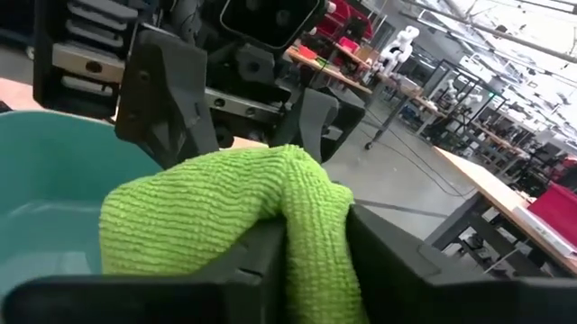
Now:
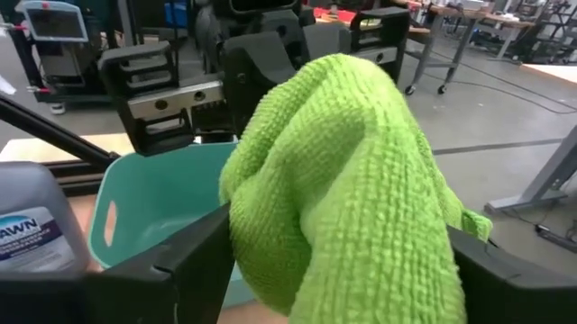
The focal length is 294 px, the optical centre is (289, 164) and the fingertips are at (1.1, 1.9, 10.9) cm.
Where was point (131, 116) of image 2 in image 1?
[49, 61]
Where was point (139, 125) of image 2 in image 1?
[55, 72]
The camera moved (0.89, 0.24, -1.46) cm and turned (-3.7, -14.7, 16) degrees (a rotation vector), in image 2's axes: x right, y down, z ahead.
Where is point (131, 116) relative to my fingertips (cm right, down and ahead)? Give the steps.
In image 1: (49, 61)
Lens distortion: small
Corrected for the turn = (49, 61) rotated by (3.7, 14.7, -16) degrees = (134, 109)
Parallax in y = 109 - 116 = -7 px, too small to triangulate
Depth ≈ 15.1 cm
Right of the camera = (x - centre x) * depth / focal length = (131 - 289) * 15.1 / 294 = -8.1 cm
Down from the camera = (y - centre y) * depth / focal length = (116 - 164) * 15.1 / 294 = -2.5 cm
From the fingertips = (right, down, depth) - fingertips = (-8.1, -2.5, 15.1) - (1.1, 1.9, 10.9) = (-9.2, -4.4, 4.2) cm
Would closing now pinch that exact spot? no
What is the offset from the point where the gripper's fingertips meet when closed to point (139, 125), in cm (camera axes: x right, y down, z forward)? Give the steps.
In image 1: (55, 72)
Lens distortion: small
Corrected for the turn = (55, 72) rotated by (3.7, 14.7, -16) degrees = (141, 116)
Parallax in y = 116 - 125 = -9 px, too small to triangulate
Depth ≈ 15.6 cm
Right of the camera = (x - centre x) * depth / focal length = (139 - 289) * 15.6 / 294 = -8.0 cm
Down from the camera = (y - centre y) * depth / focal length = (125 - 164) * 15.6 / 294 = -2.1 cm
From the fingertips = (right, down, depth) - fingertips = (-8.0, -2.1, 15.6) - (1.1, 1.9, 10.9) = (-9.1, -4.0, 4.7) cm
Would closing now pinch that exact spot? no
